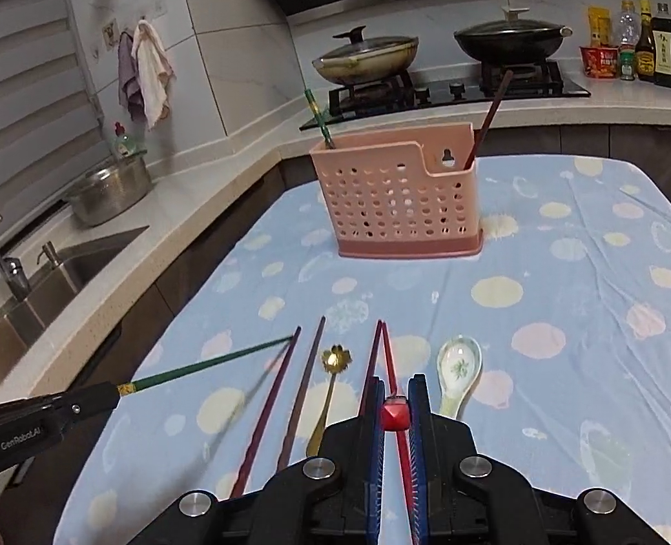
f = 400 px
what depth is pixel (155, 97) at
Tell me briefly.

Looks like 92.9 cm.

Estimate the distance between the camera and pixel (639, 421). Tell me briefly.

Looks like 21.5 cm.

Give me the depth of pixel (602, 319). Tell me briefly.

30.6 cm from the camera.

